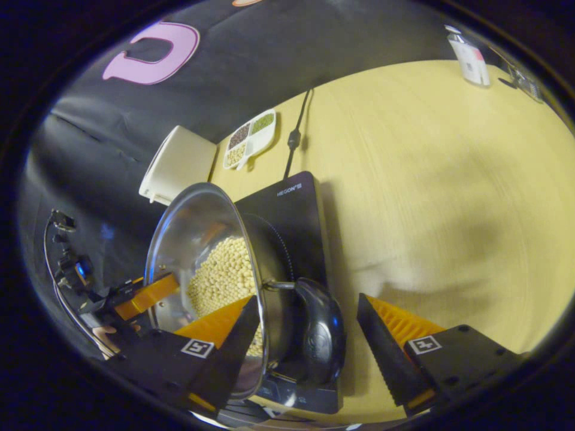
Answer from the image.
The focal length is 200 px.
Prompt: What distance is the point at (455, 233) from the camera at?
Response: 0.133 m

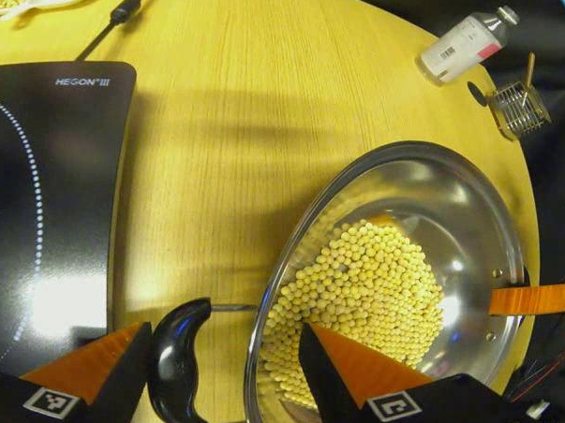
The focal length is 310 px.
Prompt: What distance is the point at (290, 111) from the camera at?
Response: 0.235 m

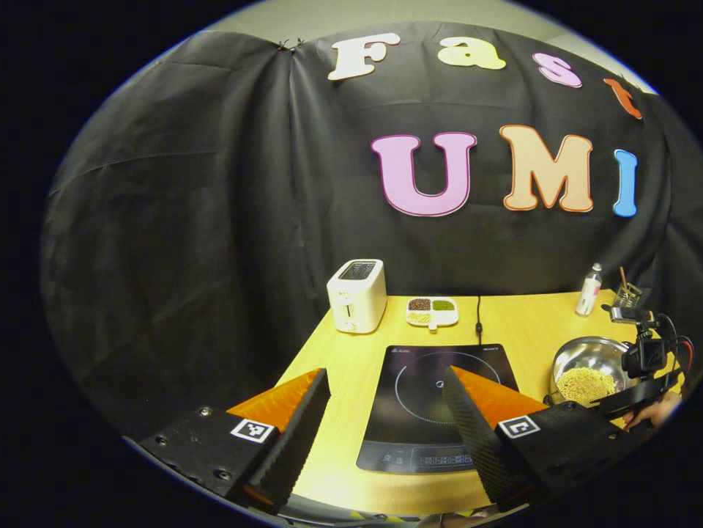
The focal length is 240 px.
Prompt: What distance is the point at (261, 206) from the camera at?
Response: 0.688 m

